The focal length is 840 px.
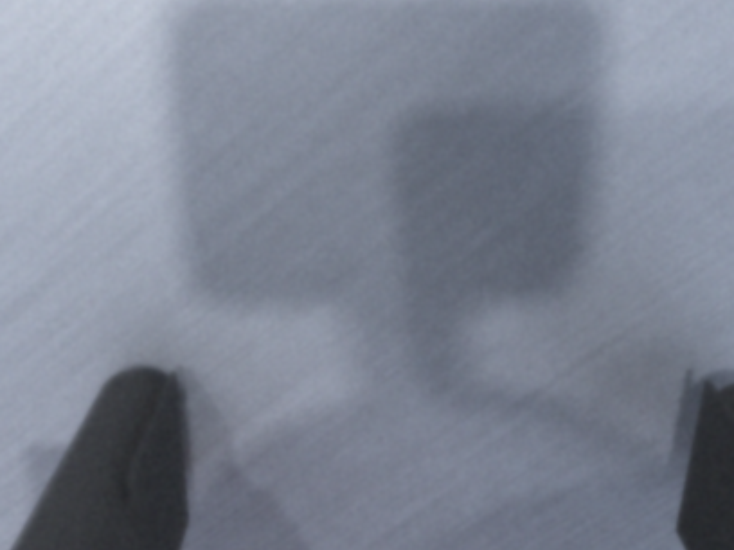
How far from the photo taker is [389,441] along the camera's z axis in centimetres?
11.7

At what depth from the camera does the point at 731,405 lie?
10.4 centimetres

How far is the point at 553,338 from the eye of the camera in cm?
11.1

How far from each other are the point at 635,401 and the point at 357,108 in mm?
56

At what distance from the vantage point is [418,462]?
11.9 centimetres

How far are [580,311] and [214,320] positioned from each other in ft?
0.156

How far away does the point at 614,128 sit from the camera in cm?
9.9

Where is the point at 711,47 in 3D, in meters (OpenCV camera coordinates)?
(0.039, -0.026, 0.096)

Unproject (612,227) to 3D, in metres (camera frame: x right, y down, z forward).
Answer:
(0.031, -0.006, 0.105)

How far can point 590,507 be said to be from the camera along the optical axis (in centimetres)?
12.3

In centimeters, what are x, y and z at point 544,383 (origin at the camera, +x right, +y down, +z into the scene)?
(2.4, 1.5, 11.4)

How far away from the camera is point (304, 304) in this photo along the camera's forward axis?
0.352 feet

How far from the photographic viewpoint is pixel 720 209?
104 mm

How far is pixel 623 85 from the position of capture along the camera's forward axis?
0.097 metres
